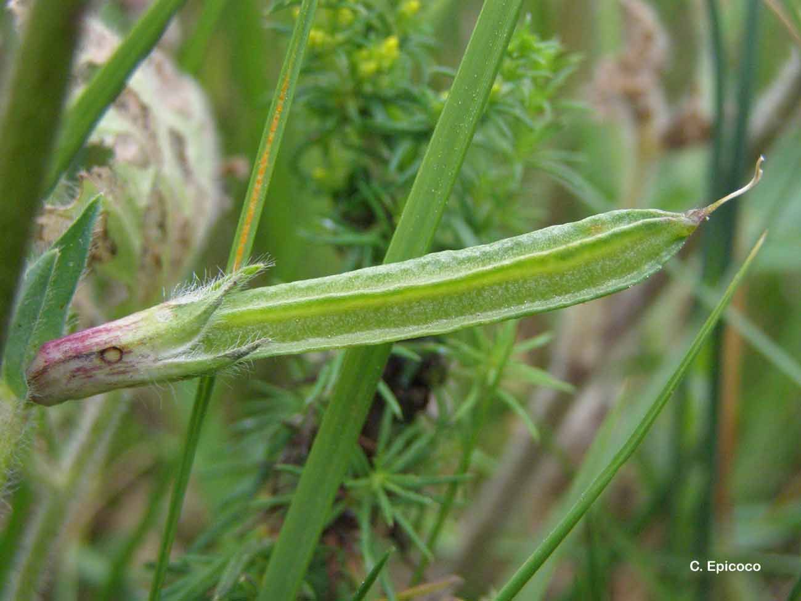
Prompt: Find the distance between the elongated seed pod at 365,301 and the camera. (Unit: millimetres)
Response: 80 millimetres

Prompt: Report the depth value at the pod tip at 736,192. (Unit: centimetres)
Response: 8.3 centimetres

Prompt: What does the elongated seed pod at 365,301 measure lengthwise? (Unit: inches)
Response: 2.0 inches

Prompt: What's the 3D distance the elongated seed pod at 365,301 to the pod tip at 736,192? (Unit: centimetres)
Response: 2.7 centimetres

